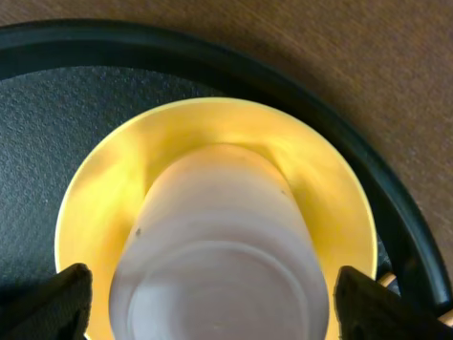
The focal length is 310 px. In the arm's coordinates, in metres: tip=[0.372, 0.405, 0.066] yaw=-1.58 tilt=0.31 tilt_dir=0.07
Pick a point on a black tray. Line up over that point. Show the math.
Black tray: pixel (7, 128)
Going straight down, the gripper lands at: (210, 280)
Error right in the picture ~ -0.109 m
Error up in the picture ~ 0.046 m
Picture right, in the arm's axes = (cos(yaw), sin(yaw)) = (cos(-1.58), sin(-1.58)) = (-0.009, -1.000)
Picture up, in the arm's axes = (-sin(yaw), cos(yaw)) = (1.000, -0.009)
Move = error right * picture right + error up * picture up = -0.109 * (-0.009, -1.000) + 0.046 * (1.000, -0.009) = (0.047, 0.109) m
Goal = tip + move = (0.372, 0.405) + (0.047, 0.109) = (0.419, 0.514) m
Distance to move = sqrt(0.047**2 + 0.109**2) = 0.119 m
Lined up before the move (within 0.02 m)? 0.119 >= 0.02, so no
